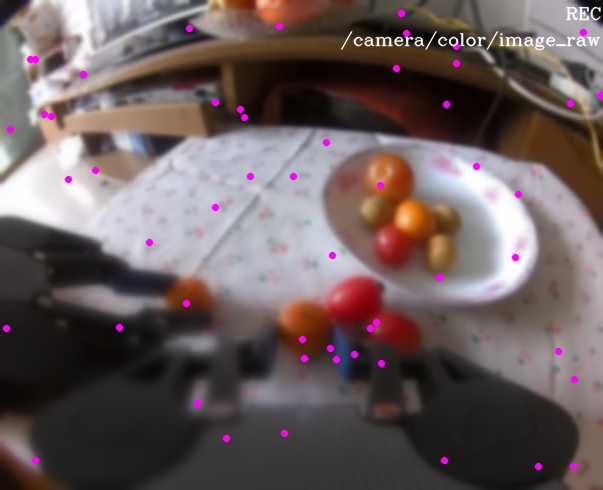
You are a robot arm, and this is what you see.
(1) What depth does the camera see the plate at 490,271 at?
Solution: Around 17.9cm.
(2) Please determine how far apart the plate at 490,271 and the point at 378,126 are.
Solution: Around 28.0cm.
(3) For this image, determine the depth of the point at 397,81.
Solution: Around 34.2cm.
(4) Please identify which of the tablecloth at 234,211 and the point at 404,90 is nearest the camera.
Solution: The tablecloth at 234,211.
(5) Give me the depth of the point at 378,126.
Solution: Around 36.6cm.
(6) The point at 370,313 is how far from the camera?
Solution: Around 16.1cm.
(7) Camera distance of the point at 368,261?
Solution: Around 18.7cm.
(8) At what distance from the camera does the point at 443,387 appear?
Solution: Around 6.2cm.
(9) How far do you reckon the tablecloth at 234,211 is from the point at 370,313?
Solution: Around 16.0cm.
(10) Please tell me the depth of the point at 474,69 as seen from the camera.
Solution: Around 20.2cm.
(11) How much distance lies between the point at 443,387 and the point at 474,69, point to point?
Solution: Around 30.9cm.
